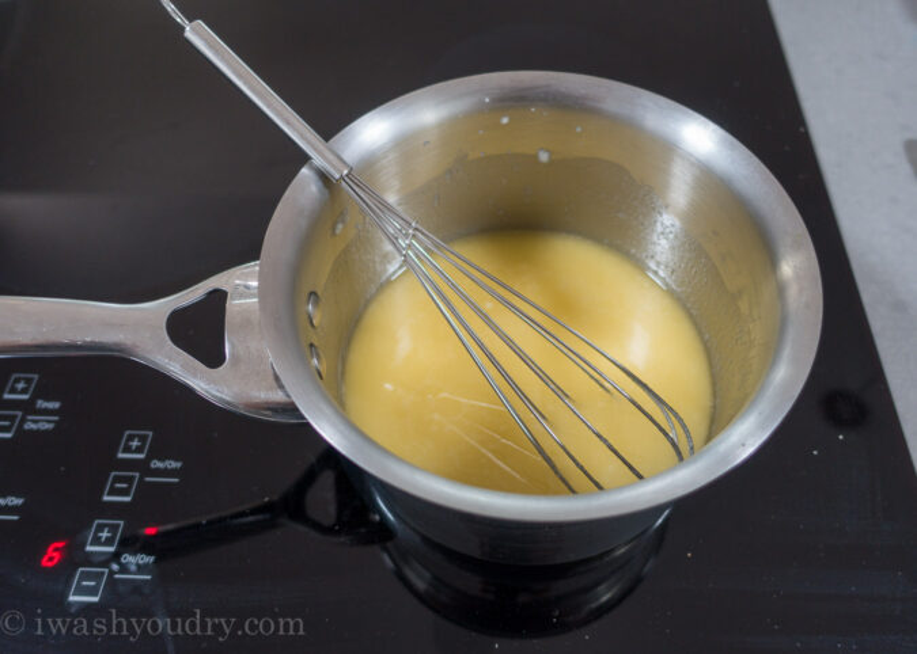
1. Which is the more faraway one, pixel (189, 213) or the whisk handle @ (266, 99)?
Pixel (189, 213).
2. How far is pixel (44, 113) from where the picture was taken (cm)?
56.3 cm.
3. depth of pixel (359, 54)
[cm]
57.8 cm.
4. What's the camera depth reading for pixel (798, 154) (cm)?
54.5 cm.
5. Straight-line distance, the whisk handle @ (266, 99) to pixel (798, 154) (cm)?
24.2 cm.
